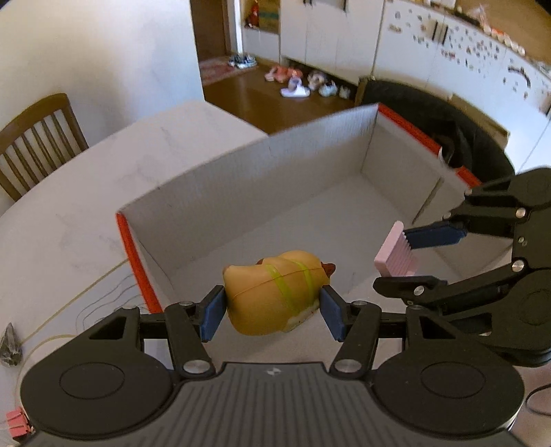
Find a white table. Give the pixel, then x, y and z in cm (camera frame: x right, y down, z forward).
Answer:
(86, 206), at (-27.0, -3.2, 30.3)

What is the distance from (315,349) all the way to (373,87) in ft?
1.745

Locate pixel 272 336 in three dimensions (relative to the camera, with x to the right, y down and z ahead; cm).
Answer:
(0.0, 9.6, 21.5)

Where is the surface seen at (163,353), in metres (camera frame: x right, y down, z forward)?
(-0.101, 0.116, 0.204)

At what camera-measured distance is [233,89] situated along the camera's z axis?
2.022m

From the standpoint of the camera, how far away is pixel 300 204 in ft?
0.977

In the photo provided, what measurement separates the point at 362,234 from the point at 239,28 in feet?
9.570

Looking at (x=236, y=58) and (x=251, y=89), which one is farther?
(x=236, y=58)

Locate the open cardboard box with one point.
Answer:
(241, 165)

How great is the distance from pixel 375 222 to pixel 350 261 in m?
0.063

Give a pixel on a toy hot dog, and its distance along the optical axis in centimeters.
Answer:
(276,292), 13.2 centimeters

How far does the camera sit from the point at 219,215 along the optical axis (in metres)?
0.237

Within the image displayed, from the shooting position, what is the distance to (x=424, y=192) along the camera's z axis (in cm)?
24.1

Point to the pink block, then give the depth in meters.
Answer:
(396,251), 0.167 meters

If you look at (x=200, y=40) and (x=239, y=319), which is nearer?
(x=239, y=319)

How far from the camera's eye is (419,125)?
447 mm

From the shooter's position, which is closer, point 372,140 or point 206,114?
point 372,140

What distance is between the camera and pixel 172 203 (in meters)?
0.195

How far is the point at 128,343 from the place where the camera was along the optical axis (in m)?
0.065

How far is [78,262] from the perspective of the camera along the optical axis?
0.253m

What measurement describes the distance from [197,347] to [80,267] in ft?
0.920
